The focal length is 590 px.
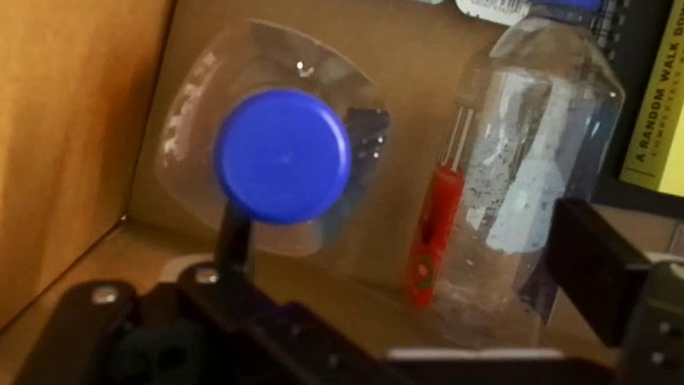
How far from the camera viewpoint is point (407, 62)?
30.2cm

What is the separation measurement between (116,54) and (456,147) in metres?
0.149

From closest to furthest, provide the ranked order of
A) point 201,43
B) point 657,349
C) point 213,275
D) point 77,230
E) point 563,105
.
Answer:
point 657,349, point 213,275, point 77,230, point 563,105, point 201,43

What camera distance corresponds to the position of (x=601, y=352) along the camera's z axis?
12.94 inches

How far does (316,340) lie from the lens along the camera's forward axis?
92 mm

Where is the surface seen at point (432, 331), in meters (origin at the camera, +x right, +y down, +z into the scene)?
(0.042, 0.065, 0.286)

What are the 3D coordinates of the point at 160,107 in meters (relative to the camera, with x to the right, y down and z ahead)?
(-0.094, -0.044, 0.297)

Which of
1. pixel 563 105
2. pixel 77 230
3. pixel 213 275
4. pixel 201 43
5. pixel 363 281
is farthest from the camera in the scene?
pixel 363 281

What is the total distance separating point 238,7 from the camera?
29.0 cm

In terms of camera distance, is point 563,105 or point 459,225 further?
point 459,225

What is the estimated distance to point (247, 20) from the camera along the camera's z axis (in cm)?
29.3

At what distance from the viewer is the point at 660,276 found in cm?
12.5

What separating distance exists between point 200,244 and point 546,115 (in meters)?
0.176

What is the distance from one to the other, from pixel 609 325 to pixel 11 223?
0.509 ft

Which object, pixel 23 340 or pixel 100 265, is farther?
pixel 100 265

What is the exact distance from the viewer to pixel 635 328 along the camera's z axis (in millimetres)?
98

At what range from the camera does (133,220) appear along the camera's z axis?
307 mm

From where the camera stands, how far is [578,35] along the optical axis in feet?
0.834

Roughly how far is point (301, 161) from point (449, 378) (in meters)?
0.053

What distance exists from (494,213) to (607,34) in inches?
4.41

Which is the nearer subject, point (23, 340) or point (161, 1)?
point (23, 340)

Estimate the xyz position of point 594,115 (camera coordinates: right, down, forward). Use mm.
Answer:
(103, -32, 250)

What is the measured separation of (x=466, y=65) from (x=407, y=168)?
0.061 metres
